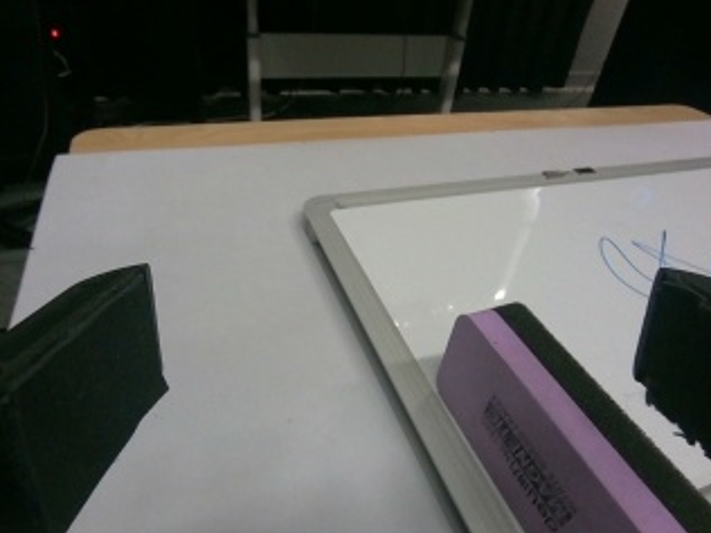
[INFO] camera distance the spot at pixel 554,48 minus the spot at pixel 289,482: 216 cm
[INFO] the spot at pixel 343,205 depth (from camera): 34 cm
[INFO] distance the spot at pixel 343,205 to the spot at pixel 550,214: 15 cm
